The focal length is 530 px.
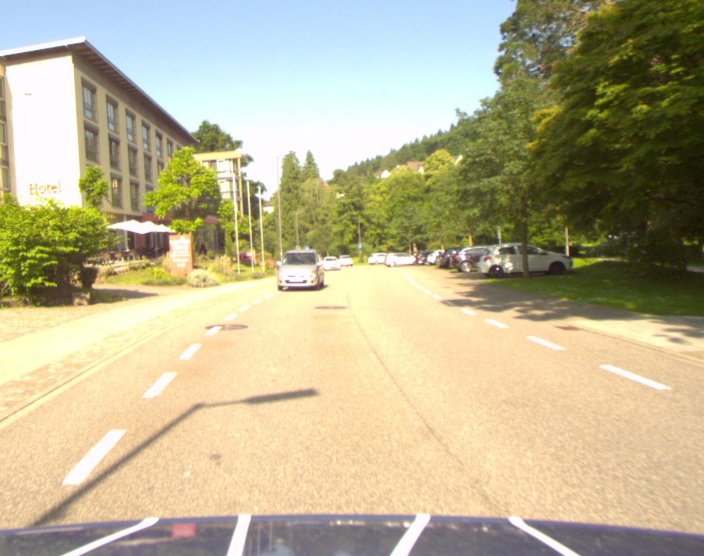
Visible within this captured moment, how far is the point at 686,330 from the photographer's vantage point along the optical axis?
10.1 meters

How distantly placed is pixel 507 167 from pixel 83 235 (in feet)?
48.0

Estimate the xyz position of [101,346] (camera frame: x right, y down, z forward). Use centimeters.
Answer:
(-447, 123, 873)

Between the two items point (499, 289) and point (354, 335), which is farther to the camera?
point (499, 289)

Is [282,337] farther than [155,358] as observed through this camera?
Yes

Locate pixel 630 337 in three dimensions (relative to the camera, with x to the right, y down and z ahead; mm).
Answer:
(4338, 925, 9786)

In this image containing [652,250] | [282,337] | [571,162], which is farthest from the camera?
[652,250]

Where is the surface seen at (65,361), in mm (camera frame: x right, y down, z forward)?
(-4481, 1317, 7569)

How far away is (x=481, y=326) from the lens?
11.4 m

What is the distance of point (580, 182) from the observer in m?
15.0

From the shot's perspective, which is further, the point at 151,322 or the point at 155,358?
the point at 151,322

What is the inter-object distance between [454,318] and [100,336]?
773 cm

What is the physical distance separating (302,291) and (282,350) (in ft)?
43.2

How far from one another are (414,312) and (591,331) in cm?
434

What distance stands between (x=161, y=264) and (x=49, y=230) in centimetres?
1538

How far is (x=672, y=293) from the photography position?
17.3 metres

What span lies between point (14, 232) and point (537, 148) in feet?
52.9

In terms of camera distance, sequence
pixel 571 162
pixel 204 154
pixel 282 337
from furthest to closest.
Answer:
pixel 204 154, pixel 571 162, pixel 282 337

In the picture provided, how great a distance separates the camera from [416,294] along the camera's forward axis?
19.6 meters

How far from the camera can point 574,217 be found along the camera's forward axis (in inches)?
716

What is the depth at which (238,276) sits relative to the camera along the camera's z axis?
31512 mm

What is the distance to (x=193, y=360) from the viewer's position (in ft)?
25.6

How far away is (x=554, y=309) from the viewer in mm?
13905
